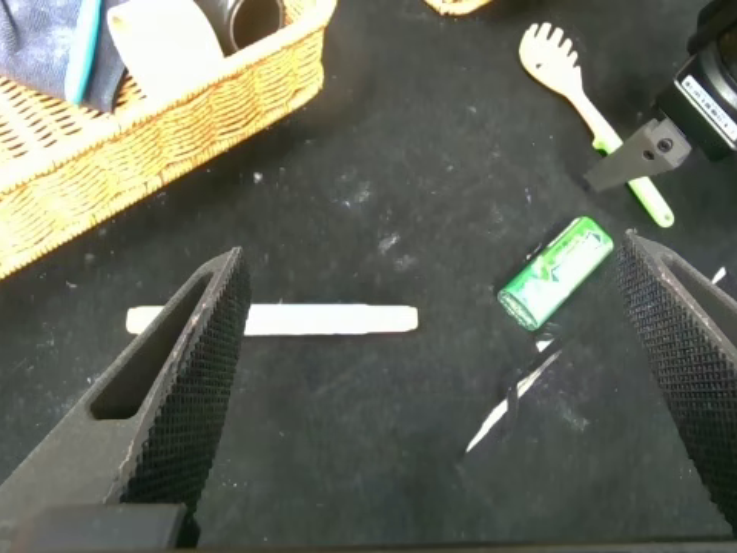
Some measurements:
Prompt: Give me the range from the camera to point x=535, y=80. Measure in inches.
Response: 14.4

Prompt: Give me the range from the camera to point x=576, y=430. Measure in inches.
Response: 11.2

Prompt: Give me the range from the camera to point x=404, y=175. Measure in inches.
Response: 12.7

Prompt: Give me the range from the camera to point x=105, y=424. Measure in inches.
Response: 2.8

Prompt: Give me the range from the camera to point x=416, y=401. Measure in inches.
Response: 10.9

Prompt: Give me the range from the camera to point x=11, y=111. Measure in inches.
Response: 11.3

